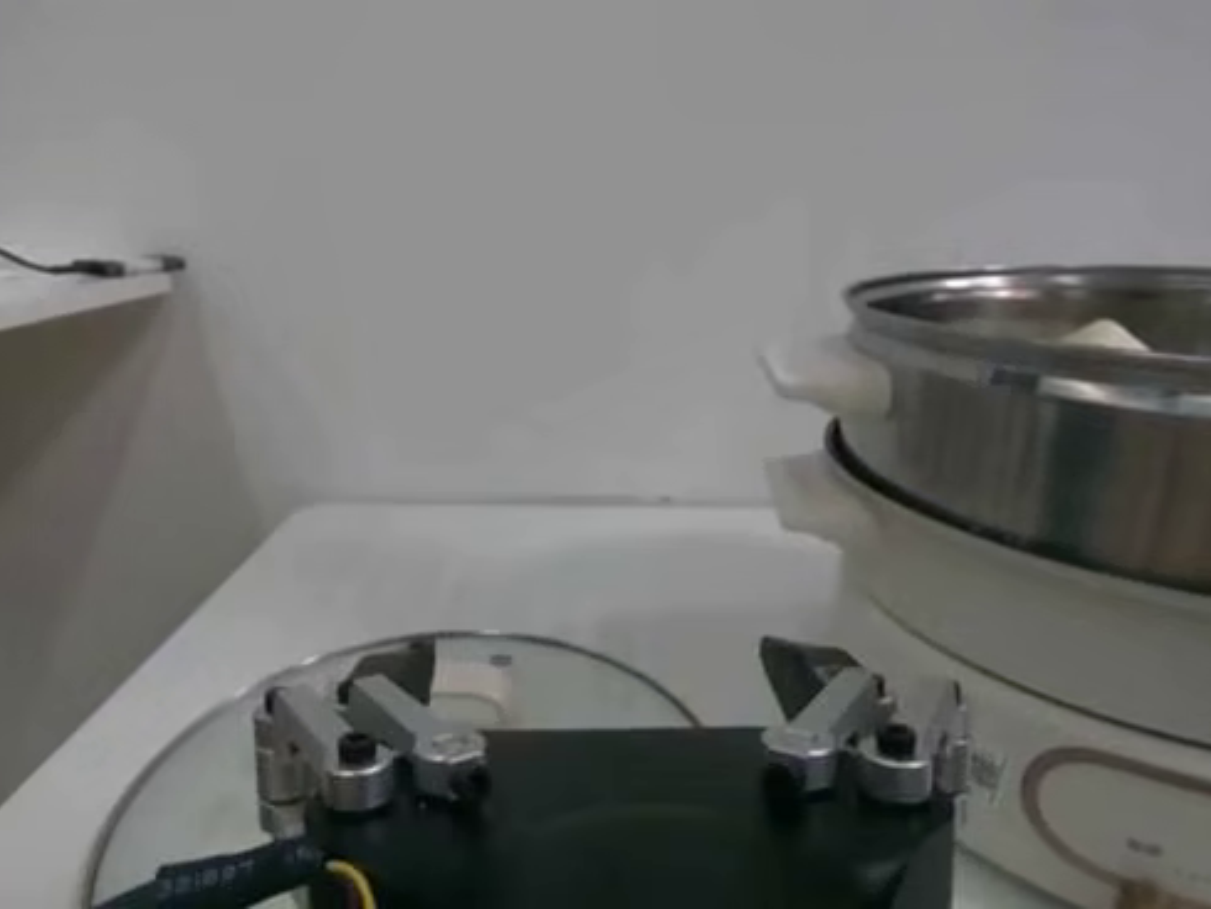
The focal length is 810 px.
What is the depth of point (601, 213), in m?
0.647
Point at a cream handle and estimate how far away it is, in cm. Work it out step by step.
Location: (824, 374)
Opposite edges: (767, 375), (888, 375)
Apparent span = 888 - 767 = 121 px
Real span ≈ 5.0 cm
Distance from the camera = focal length * real span / apparent span = 810 * 5.0 / 121 = 33.5 cm
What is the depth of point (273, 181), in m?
0.661
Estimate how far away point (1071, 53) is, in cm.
57.9
